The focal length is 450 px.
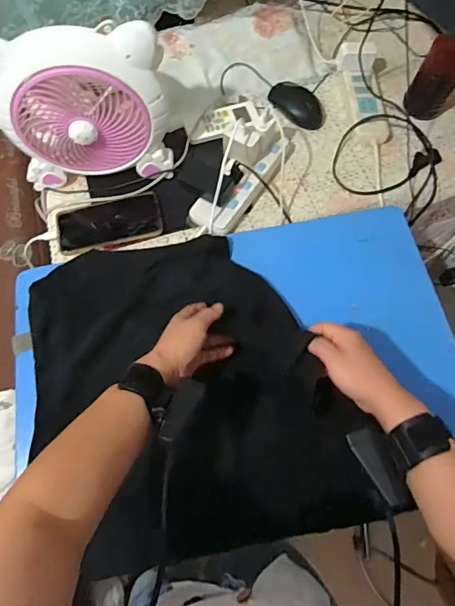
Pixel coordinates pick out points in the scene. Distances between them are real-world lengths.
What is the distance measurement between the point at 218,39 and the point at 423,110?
0.383 metres

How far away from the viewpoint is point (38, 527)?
34.0 cm

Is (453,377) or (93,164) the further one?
(93,164)

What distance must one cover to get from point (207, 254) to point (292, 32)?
0.473 meters

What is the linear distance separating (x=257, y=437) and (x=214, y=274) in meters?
0.220

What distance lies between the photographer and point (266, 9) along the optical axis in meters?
0.781

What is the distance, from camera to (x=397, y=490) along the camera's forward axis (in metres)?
0.428

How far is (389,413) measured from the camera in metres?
0.450

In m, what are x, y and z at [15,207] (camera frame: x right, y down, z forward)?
(-0.513, -0.232, 1.048)

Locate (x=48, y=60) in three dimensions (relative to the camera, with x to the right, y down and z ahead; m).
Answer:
(-0.224, -0.304, 0.520)

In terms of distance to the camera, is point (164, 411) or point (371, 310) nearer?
point (164, 411)

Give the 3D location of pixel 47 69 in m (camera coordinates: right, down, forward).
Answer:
(-0.229, -0.296, 0.527)

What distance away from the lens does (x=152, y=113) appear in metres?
0.601

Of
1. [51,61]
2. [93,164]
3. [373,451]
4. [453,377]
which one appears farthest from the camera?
[93,164]

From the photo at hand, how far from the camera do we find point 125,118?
0.603 m

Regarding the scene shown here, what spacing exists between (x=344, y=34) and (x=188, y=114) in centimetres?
35.6

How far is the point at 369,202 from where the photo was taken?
71.7cm

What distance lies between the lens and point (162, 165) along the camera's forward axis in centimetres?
68.7

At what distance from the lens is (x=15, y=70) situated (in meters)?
0.522

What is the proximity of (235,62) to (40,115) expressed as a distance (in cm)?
37.1

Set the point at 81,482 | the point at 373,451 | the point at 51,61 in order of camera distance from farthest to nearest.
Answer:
the point at 51,61 → the point at 373,451 → the point at 81,482

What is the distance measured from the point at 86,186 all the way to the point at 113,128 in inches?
5.75
